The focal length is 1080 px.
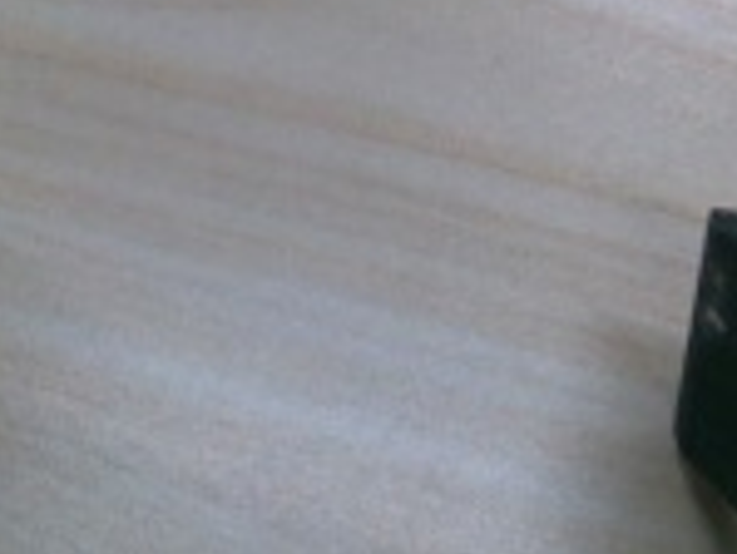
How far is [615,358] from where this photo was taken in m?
0.118

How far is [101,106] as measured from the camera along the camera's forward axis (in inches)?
4.74

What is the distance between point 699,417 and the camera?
0.102 metres

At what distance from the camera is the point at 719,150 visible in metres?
0.130

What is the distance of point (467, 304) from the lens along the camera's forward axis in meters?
0.118

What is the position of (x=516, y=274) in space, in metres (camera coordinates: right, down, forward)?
(0.015, 0.000, 0.120)

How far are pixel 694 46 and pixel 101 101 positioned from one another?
7.1 centimetres

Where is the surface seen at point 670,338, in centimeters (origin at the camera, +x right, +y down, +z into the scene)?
(3.0, 0.6, 11.9)

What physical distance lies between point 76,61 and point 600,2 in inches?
2.55

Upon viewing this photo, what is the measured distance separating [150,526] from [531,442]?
0.127 feet

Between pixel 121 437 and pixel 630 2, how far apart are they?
0.082 m

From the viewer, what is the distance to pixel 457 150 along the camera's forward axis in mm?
125

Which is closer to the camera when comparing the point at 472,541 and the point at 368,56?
the point at 472,541

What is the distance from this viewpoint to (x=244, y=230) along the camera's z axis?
0.117 meters

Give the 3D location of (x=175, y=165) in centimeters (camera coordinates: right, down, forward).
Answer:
(-2.2, -1.3, 11.9)

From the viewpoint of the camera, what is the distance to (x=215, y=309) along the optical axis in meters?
0.113

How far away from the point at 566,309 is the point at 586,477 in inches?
0.69

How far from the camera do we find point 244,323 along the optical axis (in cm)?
11.3

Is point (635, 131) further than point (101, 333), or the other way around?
point (635, 131)
